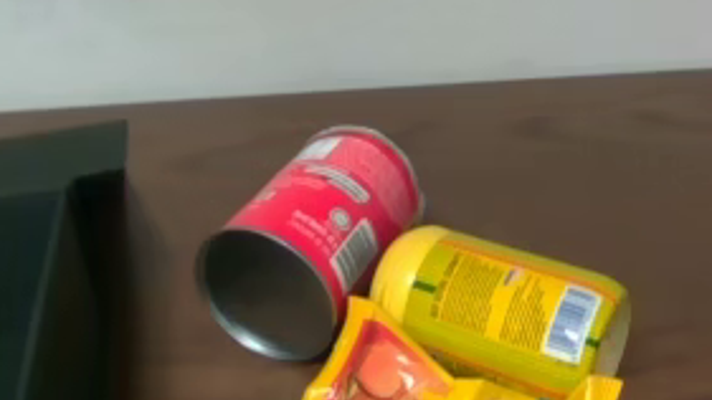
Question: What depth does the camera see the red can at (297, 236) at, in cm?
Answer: about 33.7 cm

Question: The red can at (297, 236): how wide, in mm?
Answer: about 60 mm

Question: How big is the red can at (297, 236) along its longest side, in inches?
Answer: about 4.7 in

